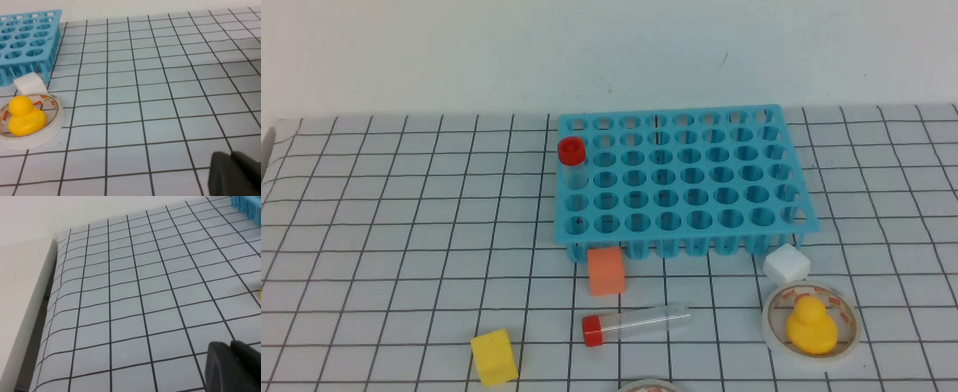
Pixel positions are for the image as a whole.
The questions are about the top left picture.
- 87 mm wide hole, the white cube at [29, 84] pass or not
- yes
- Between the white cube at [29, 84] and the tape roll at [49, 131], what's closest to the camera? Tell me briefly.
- The tape roll is closer.
